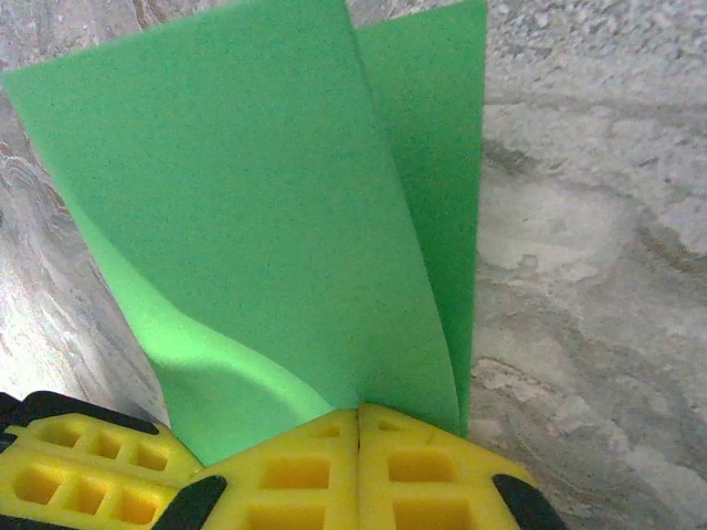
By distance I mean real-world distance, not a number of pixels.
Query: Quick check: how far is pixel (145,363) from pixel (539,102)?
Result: 142 millimeters.
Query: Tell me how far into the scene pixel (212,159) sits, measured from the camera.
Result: 91 millimeters.
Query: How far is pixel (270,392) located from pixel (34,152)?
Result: 150 millimeters.
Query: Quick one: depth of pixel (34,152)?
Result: 175 millimeters.
